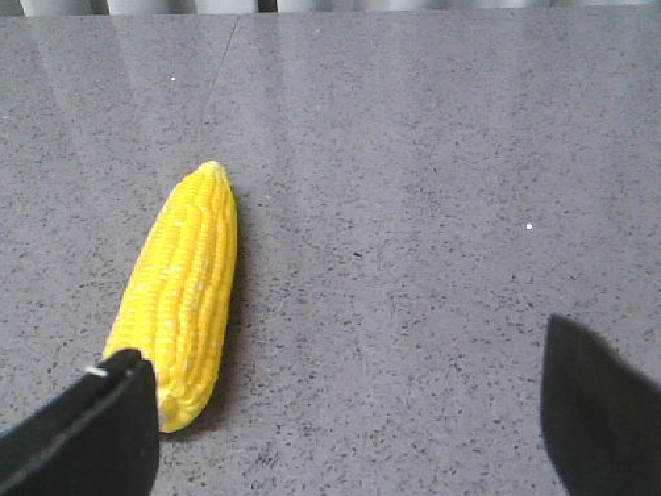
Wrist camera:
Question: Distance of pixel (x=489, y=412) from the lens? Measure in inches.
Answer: 11.8 in

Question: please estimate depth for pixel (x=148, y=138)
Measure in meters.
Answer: 0.481 m

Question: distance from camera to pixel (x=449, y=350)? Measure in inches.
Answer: 12.8 in

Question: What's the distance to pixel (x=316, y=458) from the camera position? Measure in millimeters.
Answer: 286 mm

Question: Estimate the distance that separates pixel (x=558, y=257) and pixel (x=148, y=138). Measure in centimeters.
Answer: 30.1 cm

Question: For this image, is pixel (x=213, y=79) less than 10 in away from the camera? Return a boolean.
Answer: false

